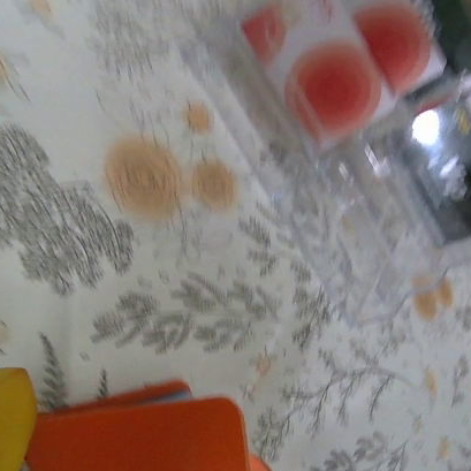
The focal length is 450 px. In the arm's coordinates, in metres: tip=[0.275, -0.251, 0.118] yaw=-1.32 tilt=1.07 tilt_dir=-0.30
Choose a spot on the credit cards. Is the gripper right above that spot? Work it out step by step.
Credit cards: pixel (336, 77)
Going straight down, the gripper lands at: (61, 397)
Gap right in the picture ≈ 0.105 m
Gap up in the picture ≈ 0.168 m
Picture right, in the arm's axes = (cos(yaw), sin(yaw)) = (cos(-1.32), sin(-1.32)) = (0.248, -0.969)
Picture up, in the arm's axes = (-sin(yaw), cos(yaw)) = (0.969, 0.248)
Move = gap right · picture right + gap up · picture up = 0.105 · (0.248, -0.969) + 0.168 · (0.969, 0.248) = (0.189, -0.060) m
Goal = tip + move = (0.275, -0.251) + (0.189, -0.060) = (0.464, -0.311) m
Length of the move = √(0.189² + (-0.060)²) = 0.198 m
Lined up (within 0.02 m)? 0.198 ≥ 0.02, so no
